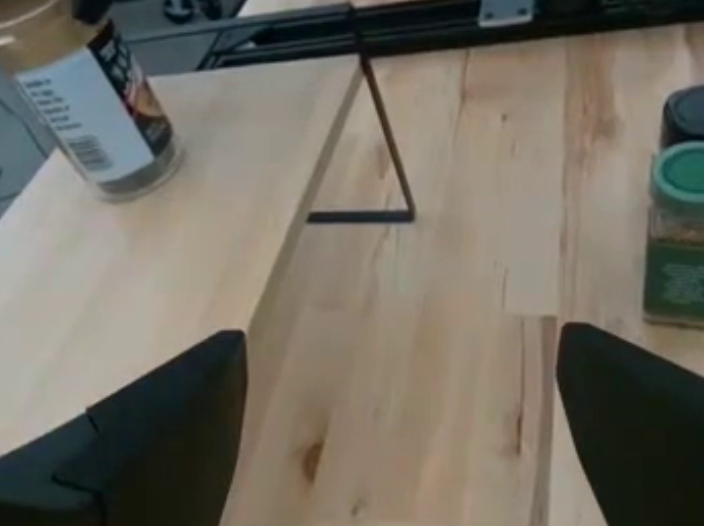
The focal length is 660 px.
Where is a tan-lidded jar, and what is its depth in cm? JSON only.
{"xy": [68, 62], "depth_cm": 30.8}
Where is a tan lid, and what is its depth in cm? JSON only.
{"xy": [27, 29], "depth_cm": 29.5}
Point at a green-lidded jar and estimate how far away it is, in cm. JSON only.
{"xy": [702, 168], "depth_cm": 32.5}
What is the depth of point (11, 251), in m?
0.368
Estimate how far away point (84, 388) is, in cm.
28.3
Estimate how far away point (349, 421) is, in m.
0.404
